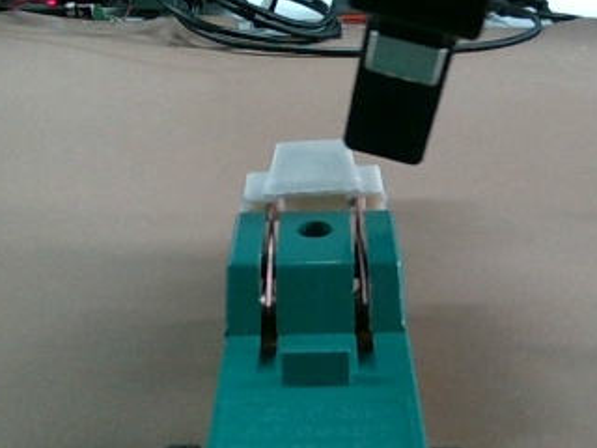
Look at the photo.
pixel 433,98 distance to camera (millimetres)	172
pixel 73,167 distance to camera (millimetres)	339
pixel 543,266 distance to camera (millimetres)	252
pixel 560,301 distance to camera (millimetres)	231
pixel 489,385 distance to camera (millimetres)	197
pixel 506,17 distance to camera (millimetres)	611
